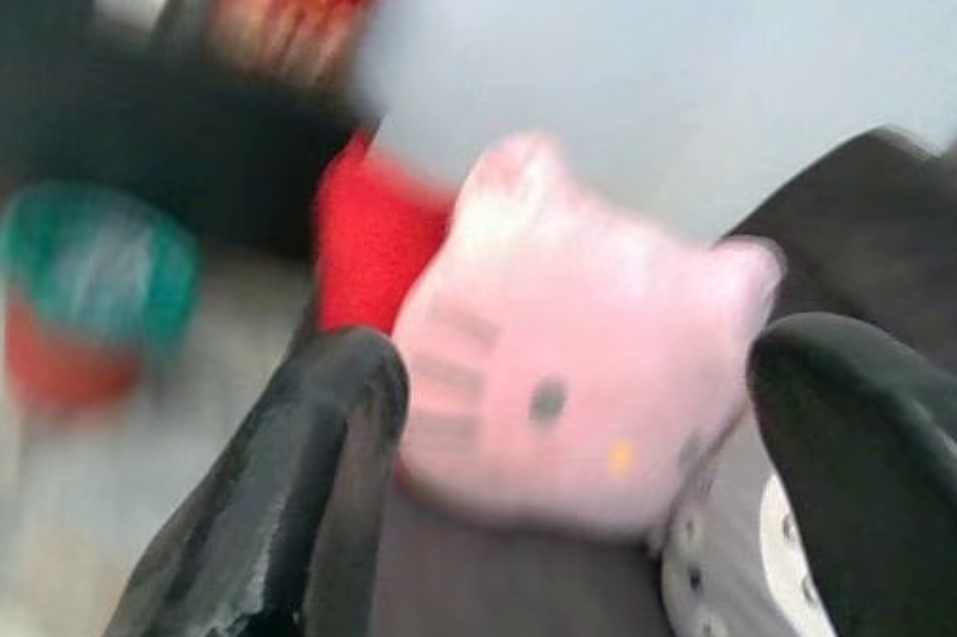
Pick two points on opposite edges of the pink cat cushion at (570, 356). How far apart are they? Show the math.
Physical span ≈ 33.8 cm
Edges: (416, 283), (724, 429)
Apparent span = sqrt((724 - 416)^2 + (429 - 283)^2) = 341 px
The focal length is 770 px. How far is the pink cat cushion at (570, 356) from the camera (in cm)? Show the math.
Depth = focal length * physical span / apparent span = 770 * 33.8 / 341 = 76.3 cm
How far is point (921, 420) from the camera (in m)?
0.072
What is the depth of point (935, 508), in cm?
6.7
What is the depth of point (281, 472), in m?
0.065
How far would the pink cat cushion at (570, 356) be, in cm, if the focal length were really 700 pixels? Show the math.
Depth = focal length * physical span / apparent span = 700 * 33.8 / 341 = 69.4 cm
